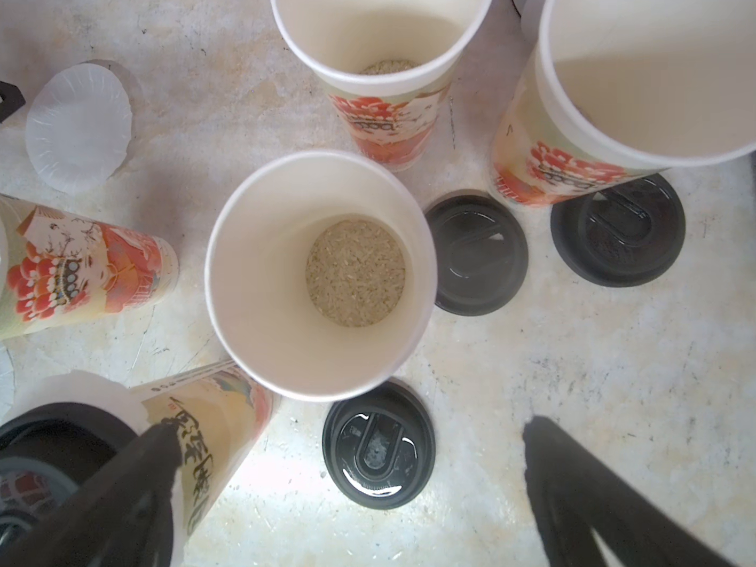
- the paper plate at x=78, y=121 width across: 11.7 cm
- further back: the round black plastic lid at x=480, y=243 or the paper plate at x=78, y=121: The paper plate
